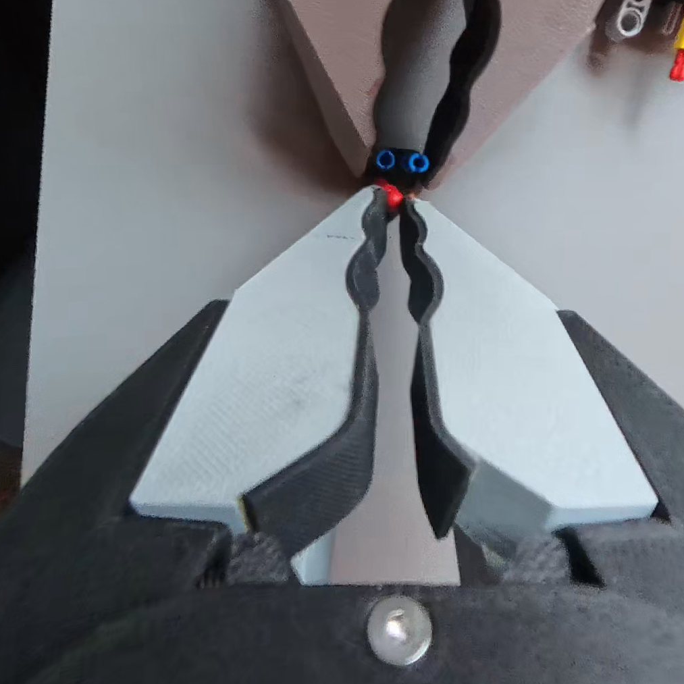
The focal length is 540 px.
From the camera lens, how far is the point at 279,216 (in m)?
0.16

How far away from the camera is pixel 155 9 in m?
0.14

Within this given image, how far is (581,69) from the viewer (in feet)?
0.48

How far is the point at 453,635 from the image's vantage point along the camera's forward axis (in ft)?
0.18

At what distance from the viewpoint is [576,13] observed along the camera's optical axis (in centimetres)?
9.8

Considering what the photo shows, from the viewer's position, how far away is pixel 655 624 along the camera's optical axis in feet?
0.17

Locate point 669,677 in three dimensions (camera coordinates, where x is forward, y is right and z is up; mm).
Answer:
(50, 29, -28)

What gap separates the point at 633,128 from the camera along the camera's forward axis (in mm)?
153

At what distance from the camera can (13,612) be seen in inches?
2.49

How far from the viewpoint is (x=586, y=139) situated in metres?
0.15

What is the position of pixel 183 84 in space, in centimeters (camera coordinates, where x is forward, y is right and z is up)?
(15.1, -4.4, 7.5)

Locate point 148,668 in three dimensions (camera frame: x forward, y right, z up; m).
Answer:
(0.054, -0.016, -0.027)
